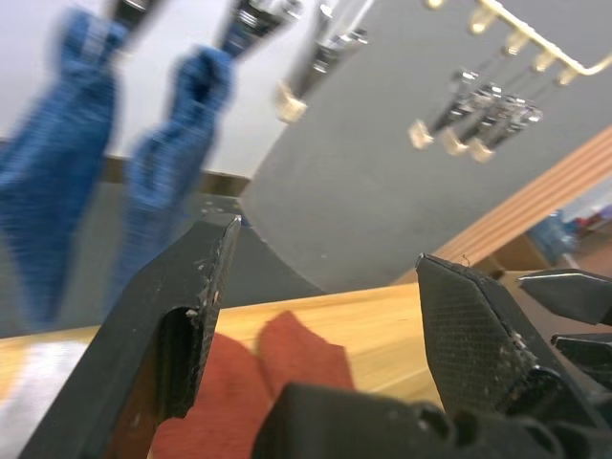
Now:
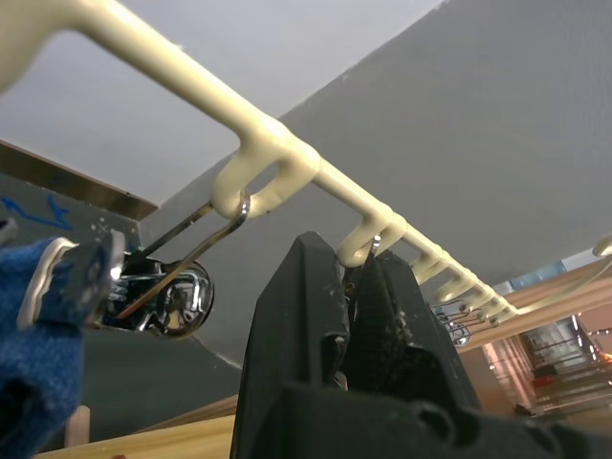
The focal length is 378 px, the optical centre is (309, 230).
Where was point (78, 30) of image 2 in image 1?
out of view
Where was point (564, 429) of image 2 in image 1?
on the gripper
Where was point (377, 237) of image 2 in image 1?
moved
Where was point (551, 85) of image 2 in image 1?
out of view
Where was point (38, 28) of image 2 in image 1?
out of view
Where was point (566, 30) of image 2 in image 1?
out of view
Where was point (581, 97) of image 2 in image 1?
out of view
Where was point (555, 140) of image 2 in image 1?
out of view
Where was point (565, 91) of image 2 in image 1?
out of view
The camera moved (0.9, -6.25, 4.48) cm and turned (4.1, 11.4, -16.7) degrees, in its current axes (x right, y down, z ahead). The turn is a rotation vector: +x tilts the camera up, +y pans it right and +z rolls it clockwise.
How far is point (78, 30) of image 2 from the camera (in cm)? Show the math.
Match in image 1: out of view, so can't triangulate
Estimated depth ≈ 5.6 cm
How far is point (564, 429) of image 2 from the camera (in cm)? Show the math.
Match in image 1: it moves with the camera, so can't triangulate
Estimated depth ≈ 5.5 cm
